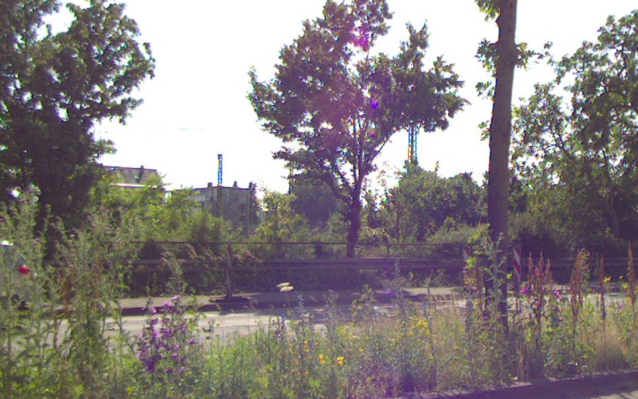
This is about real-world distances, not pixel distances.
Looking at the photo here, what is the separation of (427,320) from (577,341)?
1.50 metres

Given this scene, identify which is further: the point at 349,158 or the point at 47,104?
the point at 349,158

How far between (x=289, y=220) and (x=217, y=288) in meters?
7.32

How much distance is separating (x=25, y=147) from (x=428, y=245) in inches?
459

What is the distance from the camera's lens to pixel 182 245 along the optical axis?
18.4 m

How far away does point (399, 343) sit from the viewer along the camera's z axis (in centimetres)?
600

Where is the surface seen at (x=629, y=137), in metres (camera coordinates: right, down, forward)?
(12.79, -2.49, 28.62)

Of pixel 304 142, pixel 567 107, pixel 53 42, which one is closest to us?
pixel 53 42

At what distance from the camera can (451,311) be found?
23.2 ft

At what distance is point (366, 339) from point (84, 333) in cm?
236

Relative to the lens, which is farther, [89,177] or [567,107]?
[567,107]

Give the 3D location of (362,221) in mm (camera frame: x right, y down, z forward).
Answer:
(1652, 791, 26800)

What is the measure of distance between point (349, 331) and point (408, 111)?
46.0 feet

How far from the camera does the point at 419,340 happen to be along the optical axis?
6299 millimetres

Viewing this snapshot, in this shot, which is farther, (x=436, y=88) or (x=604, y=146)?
(x=604, y=146)

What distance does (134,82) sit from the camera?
22966 millimetres

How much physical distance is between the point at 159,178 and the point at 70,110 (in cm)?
756

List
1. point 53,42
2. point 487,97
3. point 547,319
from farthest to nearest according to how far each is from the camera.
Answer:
point 53,42, point 487,97, point 547,319

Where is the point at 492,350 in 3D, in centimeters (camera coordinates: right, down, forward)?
(160, 133, 645)

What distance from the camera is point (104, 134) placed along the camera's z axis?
2408 centimetres

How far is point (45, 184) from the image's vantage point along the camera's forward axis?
64.1 ft

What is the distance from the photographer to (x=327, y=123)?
73.7ft

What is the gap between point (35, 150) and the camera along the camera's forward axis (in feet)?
60.3
